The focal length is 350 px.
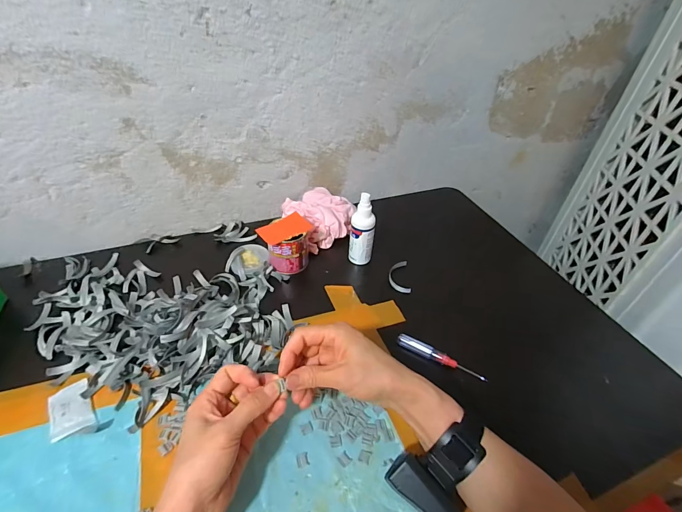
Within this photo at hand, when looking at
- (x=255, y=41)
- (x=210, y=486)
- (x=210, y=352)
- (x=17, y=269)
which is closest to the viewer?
(x=210, y=486)

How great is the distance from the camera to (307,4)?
1.612 feet

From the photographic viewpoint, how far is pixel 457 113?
701 millimetres

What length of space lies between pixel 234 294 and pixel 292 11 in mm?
417

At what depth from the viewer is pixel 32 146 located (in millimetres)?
477

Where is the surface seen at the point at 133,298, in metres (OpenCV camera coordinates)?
(-0.308, 0.064, 0.514)

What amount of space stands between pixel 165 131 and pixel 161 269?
0.22m

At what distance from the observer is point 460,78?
65.6 cm

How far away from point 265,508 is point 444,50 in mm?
710

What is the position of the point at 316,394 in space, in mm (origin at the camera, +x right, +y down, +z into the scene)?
(-29, 167, 416)

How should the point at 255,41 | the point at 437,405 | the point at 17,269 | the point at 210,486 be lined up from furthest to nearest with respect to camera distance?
the point at 17,269, the point at 255,41, the point at 437,405, the point at 210,486

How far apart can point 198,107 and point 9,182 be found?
0.944 feet

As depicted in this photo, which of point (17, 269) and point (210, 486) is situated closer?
point (210, 486)

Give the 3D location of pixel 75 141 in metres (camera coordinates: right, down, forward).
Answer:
(-0.376, -0.162, 0.489)

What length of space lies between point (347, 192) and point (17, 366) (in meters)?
0.57

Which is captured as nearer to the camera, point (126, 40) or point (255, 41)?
point (126, 40)

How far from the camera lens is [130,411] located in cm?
39.2

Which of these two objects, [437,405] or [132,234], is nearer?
[437,405]

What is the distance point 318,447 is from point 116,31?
0.56 m

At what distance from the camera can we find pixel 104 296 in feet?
1.66

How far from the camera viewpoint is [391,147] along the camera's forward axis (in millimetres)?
697

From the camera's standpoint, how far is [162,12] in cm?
44.2

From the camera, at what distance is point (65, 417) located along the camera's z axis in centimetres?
37.9
